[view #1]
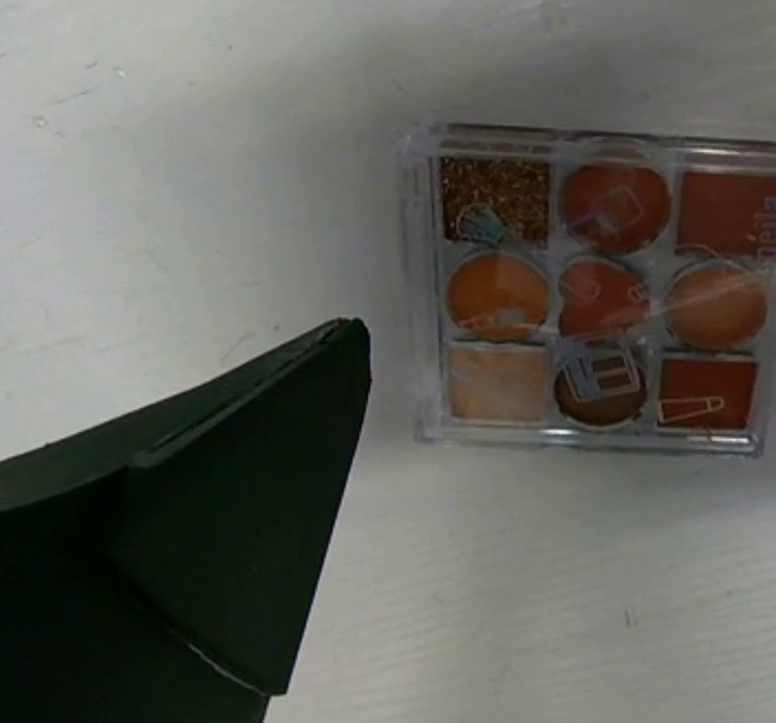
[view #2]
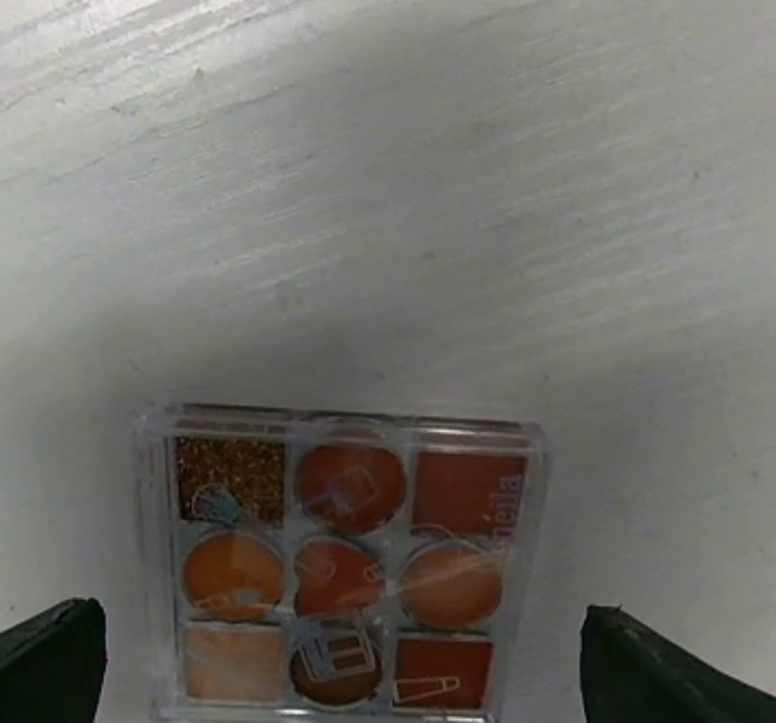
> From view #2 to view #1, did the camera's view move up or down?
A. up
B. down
B.
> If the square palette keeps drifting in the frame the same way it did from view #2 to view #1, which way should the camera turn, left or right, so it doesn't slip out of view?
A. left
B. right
B.
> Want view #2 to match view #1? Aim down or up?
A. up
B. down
B.
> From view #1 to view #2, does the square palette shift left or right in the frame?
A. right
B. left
B.
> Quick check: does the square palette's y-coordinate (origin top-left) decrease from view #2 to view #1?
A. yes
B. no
A.
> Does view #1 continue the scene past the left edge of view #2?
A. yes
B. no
A.
